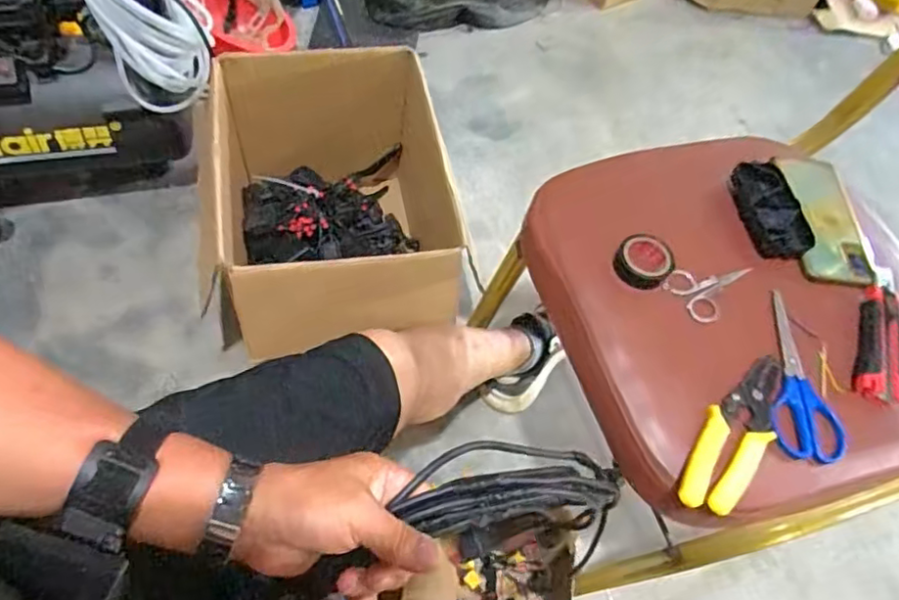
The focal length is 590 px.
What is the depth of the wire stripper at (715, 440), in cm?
49.3
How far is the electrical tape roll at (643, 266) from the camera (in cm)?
56.3
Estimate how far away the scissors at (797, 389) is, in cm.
52.5
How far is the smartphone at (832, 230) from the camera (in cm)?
62.5
